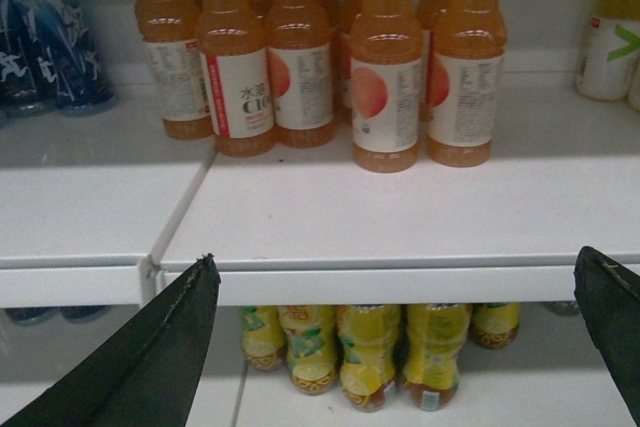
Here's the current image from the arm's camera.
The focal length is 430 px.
Centering the tool tip on the red label located at (211, 60) calls for a sideways translation of 0.135 m left.
